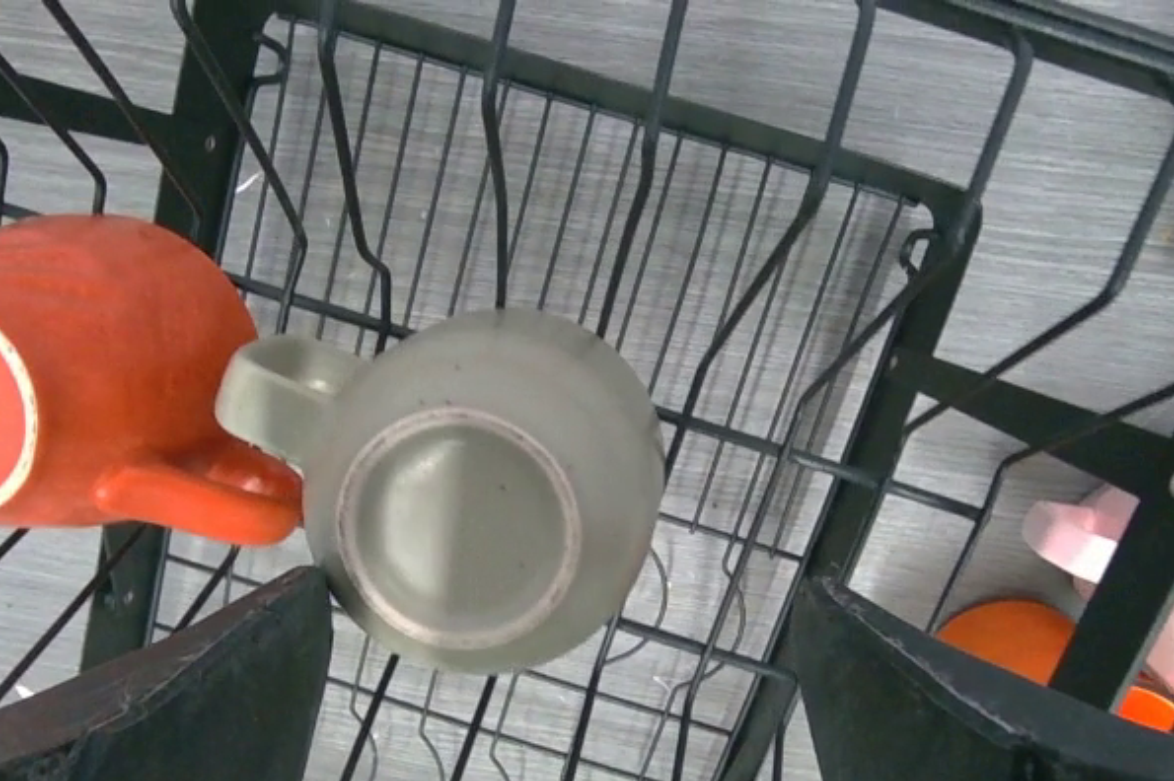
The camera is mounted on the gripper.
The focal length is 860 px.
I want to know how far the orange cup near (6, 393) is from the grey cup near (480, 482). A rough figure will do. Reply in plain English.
Best guess: 3in.
